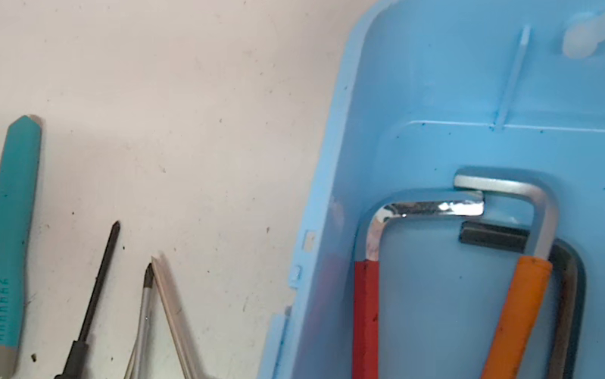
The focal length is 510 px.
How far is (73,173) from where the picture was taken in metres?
0.292

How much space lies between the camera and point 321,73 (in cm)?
28.6

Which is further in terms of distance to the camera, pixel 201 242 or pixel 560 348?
pixel 201 242

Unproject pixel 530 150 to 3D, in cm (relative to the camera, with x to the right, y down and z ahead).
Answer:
(9.2, -1.3, 24.7)

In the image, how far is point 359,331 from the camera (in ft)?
0.710

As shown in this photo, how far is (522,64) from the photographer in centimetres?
22.1

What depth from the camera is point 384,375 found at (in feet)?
0.711

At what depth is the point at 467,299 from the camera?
0.225 metres

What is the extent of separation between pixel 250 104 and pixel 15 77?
0.585 ft

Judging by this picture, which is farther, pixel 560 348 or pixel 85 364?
pixel 85 364

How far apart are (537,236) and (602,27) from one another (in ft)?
0.222

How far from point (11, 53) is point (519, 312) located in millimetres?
345

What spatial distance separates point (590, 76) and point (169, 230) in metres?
0.186

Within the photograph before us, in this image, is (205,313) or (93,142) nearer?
(205,313)

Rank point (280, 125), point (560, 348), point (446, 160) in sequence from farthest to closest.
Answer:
point (280, 125) > point (446, 160) > point (560, 348)

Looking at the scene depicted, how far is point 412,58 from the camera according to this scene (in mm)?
225

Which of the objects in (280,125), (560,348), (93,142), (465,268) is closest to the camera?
(560,348)

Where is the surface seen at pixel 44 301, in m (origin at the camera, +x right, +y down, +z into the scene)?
(-0.147, 0.059, 0.261)

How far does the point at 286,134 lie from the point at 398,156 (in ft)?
0.187

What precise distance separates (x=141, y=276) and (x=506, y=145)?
0.180 meters

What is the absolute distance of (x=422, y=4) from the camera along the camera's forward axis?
20.4 cm

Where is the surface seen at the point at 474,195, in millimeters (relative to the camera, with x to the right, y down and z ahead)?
(68, 4, 234)

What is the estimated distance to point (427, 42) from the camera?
219 millimetres
